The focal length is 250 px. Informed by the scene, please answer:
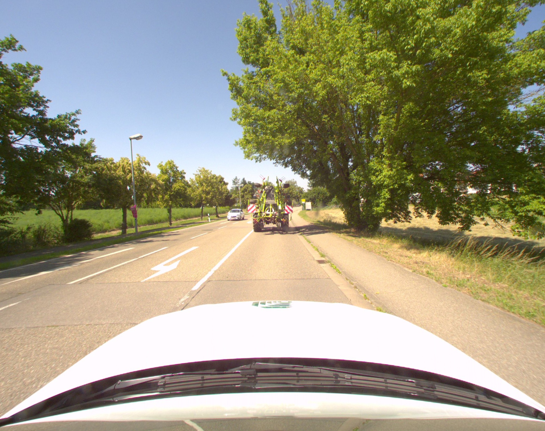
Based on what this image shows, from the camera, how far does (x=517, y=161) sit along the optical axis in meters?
8.66

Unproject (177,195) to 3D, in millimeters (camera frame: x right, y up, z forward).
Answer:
(-12207, 2497, 31264)

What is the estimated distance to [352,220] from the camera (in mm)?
15381

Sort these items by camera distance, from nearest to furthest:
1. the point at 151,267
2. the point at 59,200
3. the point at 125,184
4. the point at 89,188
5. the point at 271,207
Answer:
1. the point at 151,267
2. the point at 271,207
3. the point at 59,200
4. the point at 89,188
5. the point at 125,184

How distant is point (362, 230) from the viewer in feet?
48.3

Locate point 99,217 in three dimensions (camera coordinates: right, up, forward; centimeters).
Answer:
(-2720, -35, 3839)

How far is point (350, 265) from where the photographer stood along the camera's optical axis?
6.25m

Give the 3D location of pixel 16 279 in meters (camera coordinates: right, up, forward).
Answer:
(-6.06, -1.48, 5.80)

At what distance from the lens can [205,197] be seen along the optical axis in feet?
128

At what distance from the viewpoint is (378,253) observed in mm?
7433

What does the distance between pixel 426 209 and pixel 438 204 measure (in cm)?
761

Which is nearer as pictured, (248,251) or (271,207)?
(248,251)

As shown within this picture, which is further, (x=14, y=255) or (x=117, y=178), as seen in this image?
(x=117, y=178)

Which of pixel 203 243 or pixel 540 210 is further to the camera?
pixel 203 243

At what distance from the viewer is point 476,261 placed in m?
6.06

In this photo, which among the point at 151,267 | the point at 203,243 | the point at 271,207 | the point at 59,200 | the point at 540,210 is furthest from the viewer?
the point at 59,200

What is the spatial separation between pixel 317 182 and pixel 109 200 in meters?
16.9

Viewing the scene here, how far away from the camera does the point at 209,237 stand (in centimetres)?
1381

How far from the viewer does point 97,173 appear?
746 inches

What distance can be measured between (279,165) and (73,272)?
1190 cm

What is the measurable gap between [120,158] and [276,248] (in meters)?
18.6

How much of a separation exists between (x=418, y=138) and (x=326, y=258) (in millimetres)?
4573

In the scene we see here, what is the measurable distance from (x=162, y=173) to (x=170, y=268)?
93.5 feet
